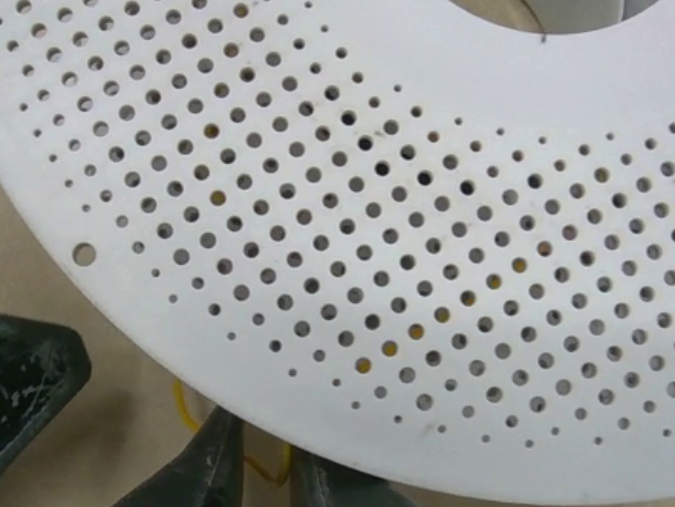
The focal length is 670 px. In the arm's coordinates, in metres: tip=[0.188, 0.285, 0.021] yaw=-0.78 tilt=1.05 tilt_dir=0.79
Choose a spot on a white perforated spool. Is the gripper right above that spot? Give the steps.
White perforated spool: at (510, 255)
Spot straight below the gripper: (265, 413)
Gap right in the picture ≈ 0.037 m
Gap up in the picture ≈ 0.020 m
Picture right, in the arm's axes = (cos(yaw), sin(yaw)) = (cos(-0.78), sin(-0.78)) = (0.711, -0.703)
Picture up, in the arm's axes = (-sin(yaw), cos(yaw)) = (0.703, 0.711)
Move = gap right × picture right + gap up × picture up = 0.037 × (0.711, -0.703) + 0.020 × (0.703, 0.711) = (0.040, -0.012) m
Target = tip + move = (0.188, 0.285) + (0.040, -0.012) = (0.228, 0.273) m
Length of the move = √(0.040² + (-0.012)²) = 0.042 m
Lined up (within 0.02 m)? 0.042 ≥ 0.02, so no
